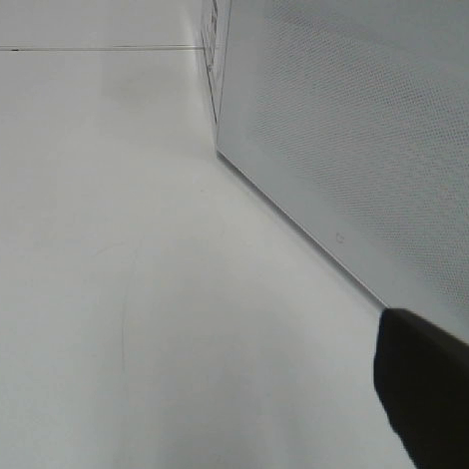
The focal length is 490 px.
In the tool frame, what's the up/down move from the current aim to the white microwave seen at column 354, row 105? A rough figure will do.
Should be 2 centimeters up.
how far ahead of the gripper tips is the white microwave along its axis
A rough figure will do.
25 centimeters.
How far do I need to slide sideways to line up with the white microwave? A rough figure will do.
Best guess: 13 centimeters to the right.
